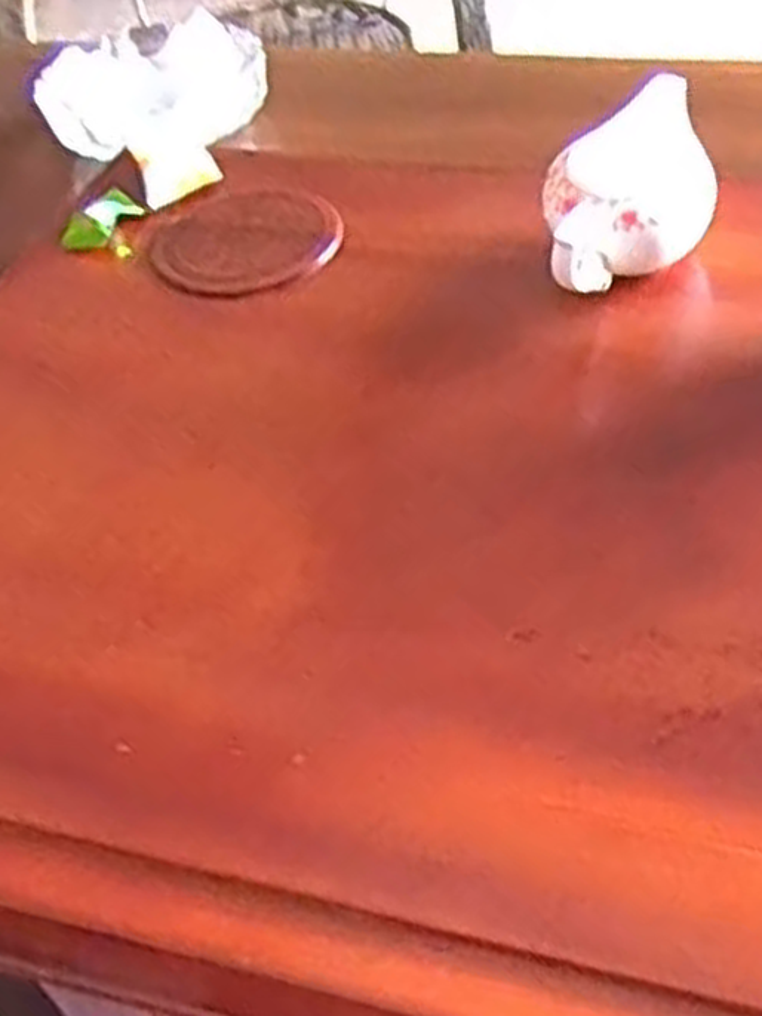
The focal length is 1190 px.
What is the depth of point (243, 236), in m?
0.615
